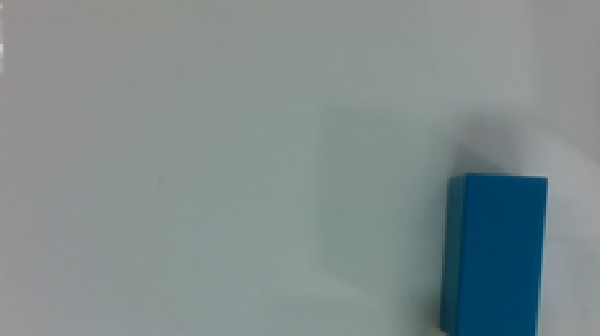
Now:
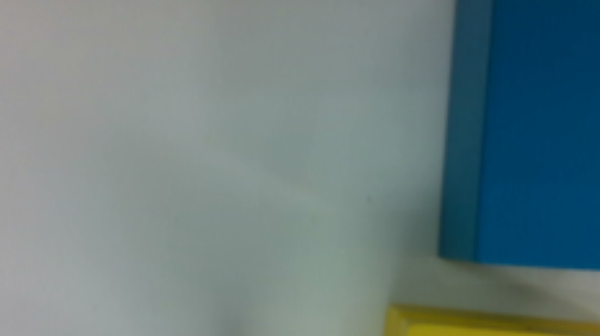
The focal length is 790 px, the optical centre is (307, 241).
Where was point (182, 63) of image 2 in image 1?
[302, 226]
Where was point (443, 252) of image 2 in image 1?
[442, 326]
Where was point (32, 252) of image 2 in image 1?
[223, 326]
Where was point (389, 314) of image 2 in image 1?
out of view
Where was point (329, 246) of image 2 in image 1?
[381, 323]
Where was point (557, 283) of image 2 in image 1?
out of view
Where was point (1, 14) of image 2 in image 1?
[209, 202]
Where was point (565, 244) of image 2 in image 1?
[500, 331]
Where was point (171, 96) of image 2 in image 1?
[297, 244]
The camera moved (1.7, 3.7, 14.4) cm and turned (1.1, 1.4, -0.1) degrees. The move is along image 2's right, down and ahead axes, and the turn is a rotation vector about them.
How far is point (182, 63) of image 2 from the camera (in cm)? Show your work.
Same point in image 1: (302, 226)
Lens distortion: small
Corrected for the turn = (302, 226) rotated by (-1.1, -1.4, 0.1) degrees = (283, 241)
Shift in y = 241 - 63 = 178 px
Pixels from centre = 241 - 241 = 0 px
Depth = (focal length × move down - pixels from centre × move ahead) / shift = (790 × 3.7 - 0 × 14.4) / 178 = (2923 - 0) / 178 = 2923 / 178 = 16.4 cm
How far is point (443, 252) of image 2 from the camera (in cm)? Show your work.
Same point in image 1: (442, 326)
Lens distortion: small
Corrected for the turn = (442, 326) rotated by (-1.1, -1.4, 0.1) degrees = (422, 341)
Shift in y = 341 - 252 = 89 px
Pixels from centre = 341 - 241 = 100 px
Depth = (focal length × move down - pixels from centre × move ahead) / shift = (790 × 3.7 - 100 × 14.4) / 89 = (2923 - 1440) / 89 = 1483 / 89 = 16.7 cm
